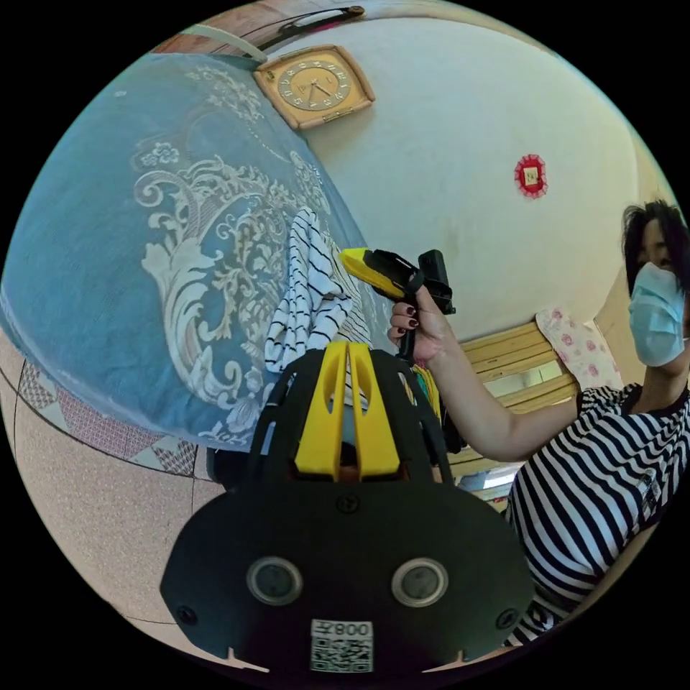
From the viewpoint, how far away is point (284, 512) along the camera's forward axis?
0.142ft

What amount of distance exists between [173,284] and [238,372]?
9.7 centimetres

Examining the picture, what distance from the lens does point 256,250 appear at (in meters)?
0.235

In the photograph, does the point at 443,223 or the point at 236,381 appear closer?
the point at 236,381

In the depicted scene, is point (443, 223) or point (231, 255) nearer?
point (231, 255)

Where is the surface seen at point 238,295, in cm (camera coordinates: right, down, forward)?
(-11.4, -5.7, 19.1)

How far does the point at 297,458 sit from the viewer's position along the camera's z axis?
6.3cm

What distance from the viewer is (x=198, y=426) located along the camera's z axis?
142 mm

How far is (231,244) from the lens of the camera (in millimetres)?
185

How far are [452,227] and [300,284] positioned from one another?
1.140 metres

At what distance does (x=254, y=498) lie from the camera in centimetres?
4.6

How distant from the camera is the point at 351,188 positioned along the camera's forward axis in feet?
2.641

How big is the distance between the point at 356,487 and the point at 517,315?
232.3 cm

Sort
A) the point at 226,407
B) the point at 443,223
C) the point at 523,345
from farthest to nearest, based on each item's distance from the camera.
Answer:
1. the point at 523,345
2. the point at 443,223
3. the point at 226,407

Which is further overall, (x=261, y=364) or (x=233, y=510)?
(x=261, y=364)

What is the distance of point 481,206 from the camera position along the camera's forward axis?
815 mm

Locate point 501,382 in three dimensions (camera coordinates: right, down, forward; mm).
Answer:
(1483, 320, 1574)

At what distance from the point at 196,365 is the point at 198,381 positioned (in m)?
0.013

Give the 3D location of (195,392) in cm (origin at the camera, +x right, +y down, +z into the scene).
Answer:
(-11.9, 3.4, 13.1)

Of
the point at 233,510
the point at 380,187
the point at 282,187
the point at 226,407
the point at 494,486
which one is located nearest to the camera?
the point at 233,510

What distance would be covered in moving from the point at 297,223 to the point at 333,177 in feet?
2.303

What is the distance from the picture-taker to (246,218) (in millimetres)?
214

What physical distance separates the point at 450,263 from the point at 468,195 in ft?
1.570
